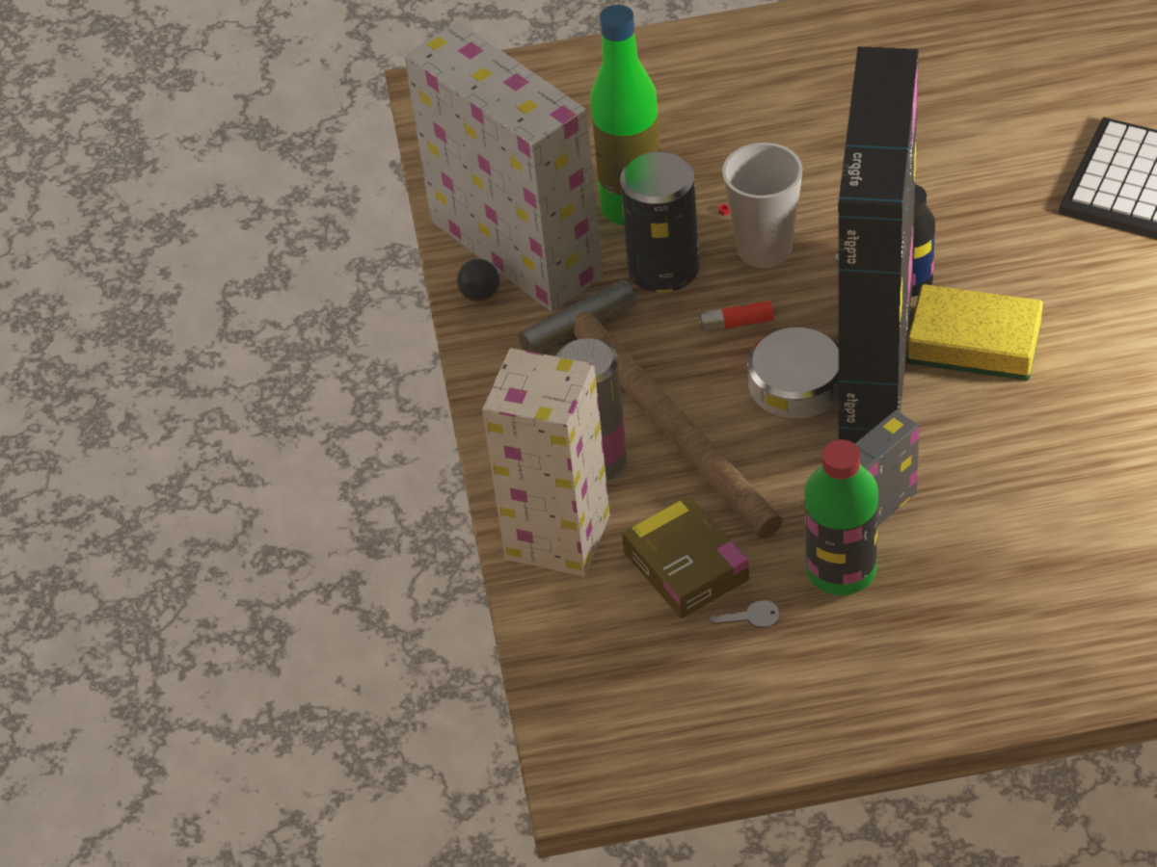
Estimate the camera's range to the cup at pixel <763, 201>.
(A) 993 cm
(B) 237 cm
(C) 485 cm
B

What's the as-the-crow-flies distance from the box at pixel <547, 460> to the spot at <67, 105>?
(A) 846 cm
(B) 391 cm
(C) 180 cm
C

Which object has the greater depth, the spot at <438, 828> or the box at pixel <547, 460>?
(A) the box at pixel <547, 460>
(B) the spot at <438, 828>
B

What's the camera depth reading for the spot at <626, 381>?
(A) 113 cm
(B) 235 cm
B

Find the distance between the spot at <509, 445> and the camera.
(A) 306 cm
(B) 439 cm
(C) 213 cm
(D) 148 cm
C

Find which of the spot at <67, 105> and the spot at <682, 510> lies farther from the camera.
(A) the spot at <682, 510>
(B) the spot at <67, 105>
B

